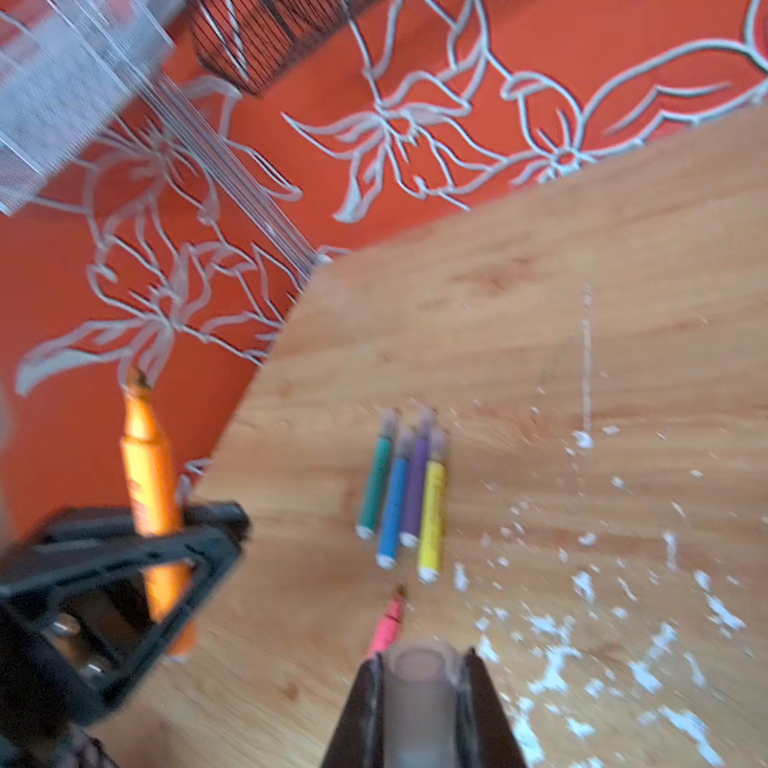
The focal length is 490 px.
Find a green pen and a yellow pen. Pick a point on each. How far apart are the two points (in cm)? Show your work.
Green pen: at (368, 519), depth ≈ 45.2 cm
Yellow pen: at (435, 483), depth ≈ 43.0 cm
Gap in the image plane ≈ 7.1 cm
Depth gap = 45.2 - 43.0 = 2.2 cm
Straight-line distance = √(gap in the image plane² + depth gap²) = √(7.1² + 2.2²) = 7.4 cm
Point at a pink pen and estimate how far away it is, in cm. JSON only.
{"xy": [387, 633], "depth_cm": 37.7}
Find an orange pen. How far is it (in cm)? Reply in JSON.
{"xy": [151, 468], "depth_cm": 18.6}
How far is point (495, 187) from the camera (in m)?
0.689
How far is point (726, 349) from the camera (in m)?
0.357
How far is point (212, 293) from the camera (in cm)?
79.1
